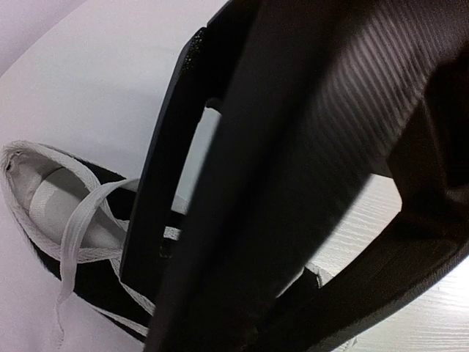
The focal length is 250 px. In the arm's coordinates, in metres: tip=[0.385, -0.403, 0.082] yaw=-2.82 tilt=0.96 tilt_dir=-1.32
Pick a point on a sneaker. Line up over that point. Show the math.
Sneaker: pixel (70, 219)
Going straight down, the gripper lands at: (217, 300)
Offset right in the picture ≈ -0.070 m
Offset up in the picture ≈ 0.028 m
Picture right, in the arm's axes = (cos(yaw), sin(yaw)) = (cos(-2.82), sin(-2.82)) = (-0.949, -0.316)
Picture up, in the arm's axes = (-sin(yaw), cos(yaw)) = (0.316, -0.949)
Move = offset right × picture right + offset up × picture up = -0.070 × (-0.949, -0.316) + 0.028 × (0.316, -0.949) = (0.075, -0.004) m
New position = tip + move = (0.385, -0.403) + (0.075, -0.004) = (0.460, -0.407) m
Length of the move = √(0.075² + (-0.004)²) = 0.075 m
Already lined up (within 0.02 m)? 0.075 ≥ 0.02, so no
